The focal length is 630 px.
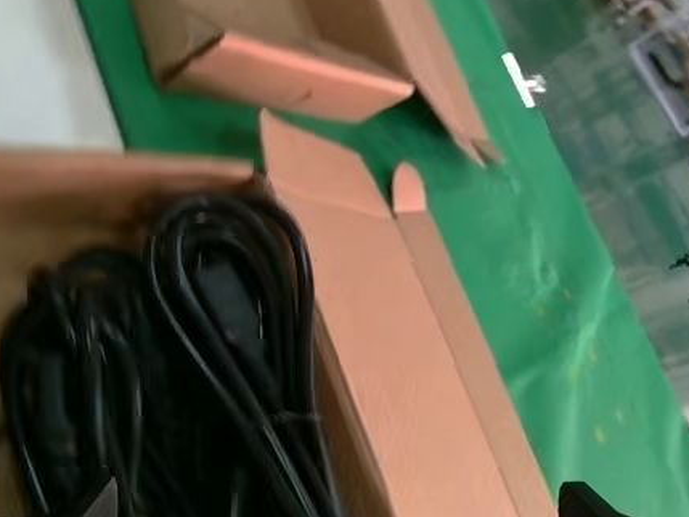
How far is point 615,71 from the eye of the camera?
415.4 centimetres

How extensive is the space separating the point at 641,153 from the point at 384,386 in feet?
12.935

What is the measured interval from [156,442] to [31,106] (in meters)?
0.159

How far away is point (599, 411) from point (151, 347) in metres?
0.423

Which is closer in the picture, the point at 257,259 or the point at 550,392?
the point at 257,259

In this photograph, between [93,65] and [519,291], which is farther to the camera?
[519,291]

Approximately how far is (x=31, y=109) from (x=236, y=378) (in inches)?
6.14

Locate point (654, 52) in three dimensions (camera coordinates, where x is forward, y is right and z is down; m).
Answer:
(4.528, 2.220, -1.481)

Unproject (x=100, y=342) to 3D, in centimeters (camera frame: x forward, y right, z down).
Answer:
(19.6, -7.7, 2.7)

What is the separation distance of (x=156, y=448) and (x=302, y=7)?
35.7cm

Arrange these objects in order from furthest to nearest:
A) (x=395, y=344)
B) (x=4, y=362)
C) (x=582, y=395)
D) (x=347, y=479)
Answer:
(x=582, y=395) → (x=395, y=344) → (x=347, y=479) → (x=4, y=362)

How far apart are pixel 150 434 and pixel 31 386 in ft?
0.174

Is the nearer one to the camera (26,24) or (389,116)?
(26,24)

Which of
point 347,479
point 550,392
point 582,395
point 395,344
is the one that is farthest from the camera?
point 582,395

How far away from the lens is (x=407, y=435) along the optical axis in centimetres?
30.2

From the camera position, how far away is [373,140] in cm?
46.2

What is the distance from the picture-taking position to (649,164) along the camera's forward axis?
12.391 ft

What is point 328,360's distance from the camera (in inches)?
10.60

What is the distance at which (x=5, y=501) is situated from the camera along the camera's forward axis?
200 millimetres

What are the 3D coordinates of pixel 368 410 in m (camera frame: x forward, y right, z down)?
(0.275, 0.010, 0.066)

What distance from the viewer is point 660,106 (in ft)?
14.831

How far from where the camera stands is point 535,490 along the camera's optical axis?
413mm

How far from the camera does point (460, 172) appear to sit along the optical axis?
0.543 m
